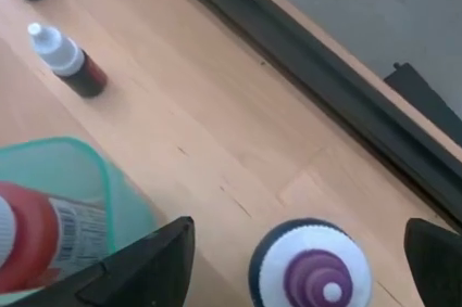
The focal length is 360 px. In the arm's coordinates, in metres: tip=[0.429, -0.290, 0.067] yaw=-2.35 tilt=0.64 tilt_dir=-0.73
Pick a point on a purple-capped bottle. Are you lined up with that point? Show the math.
Purple-capped bottle: at (312, 281)
Where the gripper would land if lowered straight down: (305, 241)
Error right in the image ≈ -0.001 m
Error up in the image ≈ -0.012 m
Image right, in the arm's axes = (cos(yaw), sin(yaw)) = (cos(-2.35), sin(-2.35)) = (-0.703, -0.711)
Image up, in the arm's axes = (-sin(yaw), cos(yaw)) = (0.711, -0.703)
Move = error right * image right + error up * image up = -0.001 * (-0.703, -0.711) + (-0.012) * (0.711, -0.703) = (-0.008, 0.009) m
Goal = tip + move = (0.429, -0.290) + (-0.008, 0.009) = (0.421, -0.281) m
Length of the move = sqrt((-0.008)^2 + 0.009^2) = 0.012 m
Lined up (within 0.02 m)? 0.012 < 0.02, so yes
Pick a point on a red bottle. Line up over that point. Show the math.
Red bottle: at (4, 241)
Where the gripper would land if lowered straight down: (305, 241)
Error right in the image ≈ -0.081 m
Error up in the image ≈ -0.001 m
Image right, in the arm's axes = (cos(yaw), sin(yaw)) = (cos(-2.35), sin(-2.35)) = (-0.703, -0.711)
Image up, in the arm's axes = (-sin(yaw), cos(yaw)) = (0.711, -0.703)
Move = error right * image right + error up * image up = -0.081 * (-0.703, -0.711) + (-0.001) * (0.711, -0.703) = (0.056, 0.058) m
Goal = tip + move = (0.429, -0.290) + (0.056, 0.058) = (0.485, -0.232) m
Length of the move = sqrt(0.056^2 + 0.058^2) = 0.081 m
Already lined up (within 0.02 m)? 0.081 >= 0.02, so no
